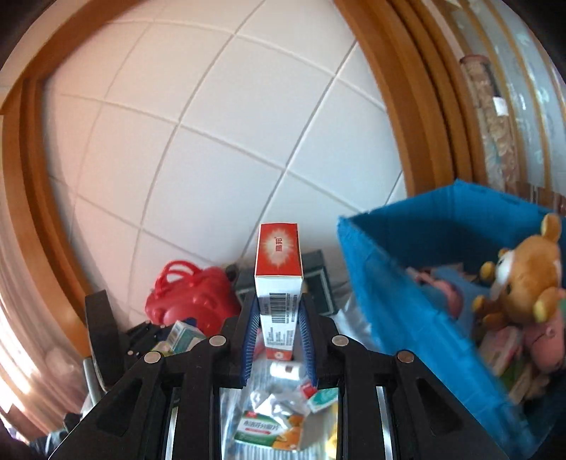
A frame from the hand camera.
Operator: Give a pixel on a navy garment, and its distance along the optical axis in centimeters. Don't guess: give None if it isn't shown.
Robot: None
